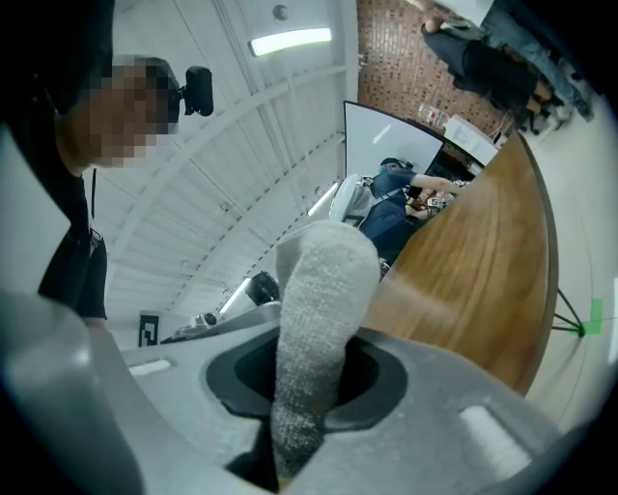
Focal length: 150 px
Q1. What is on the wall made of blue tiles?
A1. The wall isn't blue tile; it is reddish-brown brick.

Q2. When you look at this photo, can you tell me which of the two, pixel 282,198 or pixel 182,257, is positioned farther away from the camera that took it?
A2. pixel 282,198

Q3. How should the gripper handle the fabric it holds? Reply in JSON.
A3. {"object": "light-coloured fabric", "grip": "gentle but firm", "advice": "Keep the jaws closed while moving and lower it slowly before releasing."}

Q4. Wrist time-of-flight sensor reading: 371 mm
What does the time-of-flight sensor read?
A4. The time-of-flight sensor reads 371 mm.

Q5. How far is pixel 182,257 from the cloth located at 314,318? Answer in feet.
A5. 9.3

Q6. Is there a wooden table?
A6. Yes, there is a table with a brown wooden top.

Q7. Which is nearer in depth, pixel 210,144 or pixel 202,263?
A7. pixel 210,144

Q8. How far back from the lens is the cloth located at 314,318? Answer in feet.
A8. 0.2

